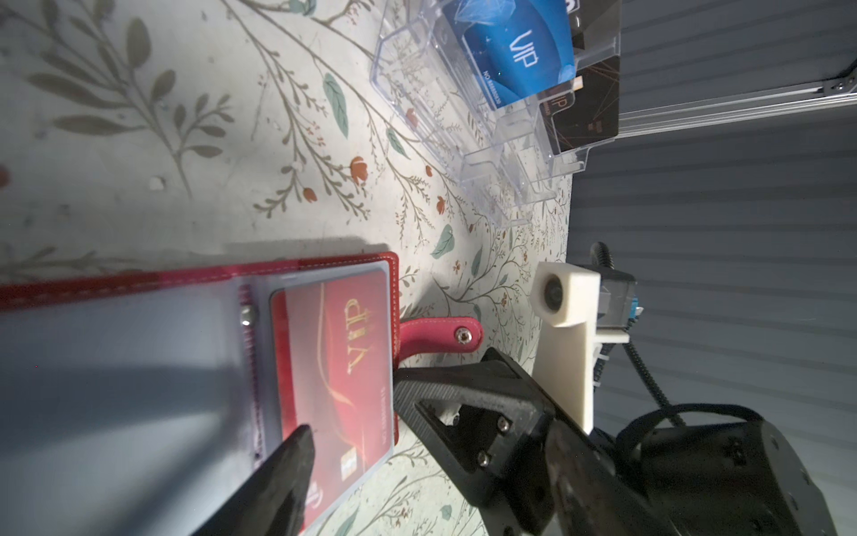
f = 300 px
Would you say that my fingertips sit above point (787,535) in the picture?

Yes.

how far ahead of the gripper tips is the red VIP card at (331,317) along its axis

32 millimetres.

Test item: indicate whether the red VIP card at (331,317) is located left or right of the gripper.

Left.

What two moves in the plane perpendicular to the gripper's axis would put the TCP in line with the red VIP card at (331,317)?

37 millimetres to the left / 21 millimetres up.

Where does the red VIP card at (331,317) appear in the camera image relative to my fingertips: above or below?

Above.

